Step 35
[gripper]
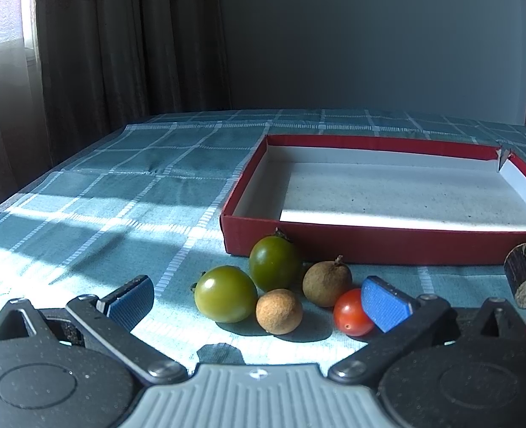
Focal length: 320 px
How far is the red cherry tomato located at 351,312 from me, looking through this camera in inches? 6.2
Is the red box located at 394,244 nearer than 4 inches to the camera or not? No
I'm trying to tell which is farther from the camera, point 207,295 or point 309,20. point 309,20
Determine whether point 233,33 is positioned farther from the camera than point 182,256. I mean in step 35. Yes
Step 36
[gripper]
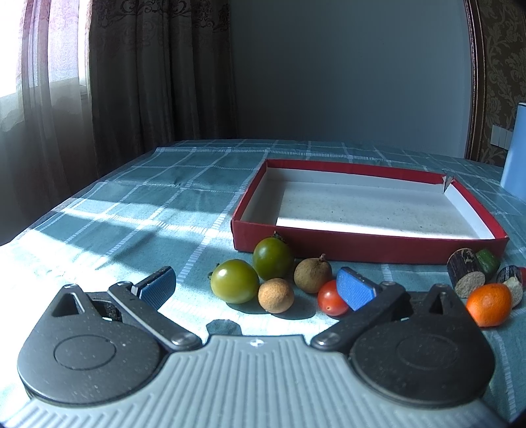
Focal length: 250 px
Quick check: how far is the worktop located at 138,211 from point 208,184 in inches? 4.7
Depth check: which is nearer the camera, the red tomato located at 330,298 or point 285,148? red tomato located at 330,298
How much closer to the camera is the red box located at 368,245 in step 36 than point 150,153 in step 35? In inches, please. 9.6
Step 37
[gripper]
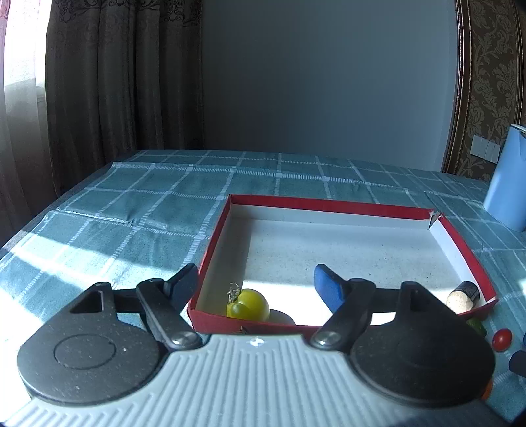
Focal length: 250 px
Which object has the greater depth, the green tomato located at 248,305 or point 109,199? point 109,199
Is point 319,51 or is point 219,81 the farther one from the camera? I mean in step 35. point 219,81
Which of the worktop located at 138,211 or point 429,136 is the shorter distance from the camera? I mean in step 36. worktop located at 138,211
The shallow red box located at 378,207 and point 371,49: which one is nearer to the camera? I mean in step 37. shallow red box located at 378,207
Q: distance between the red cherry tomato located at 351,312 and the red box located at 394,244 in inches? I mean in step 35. 2.5
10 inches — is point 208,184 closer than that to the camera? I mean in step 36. No
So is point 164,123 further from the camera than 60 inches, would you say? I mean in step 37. No
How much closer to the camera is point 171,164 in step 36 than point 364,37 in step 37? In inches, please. 12.7
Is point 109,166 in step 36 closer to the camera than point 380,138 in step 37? Yes
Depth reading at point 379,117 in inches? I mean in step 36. 39.9
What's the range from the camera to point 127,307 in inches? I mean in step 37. 3.2
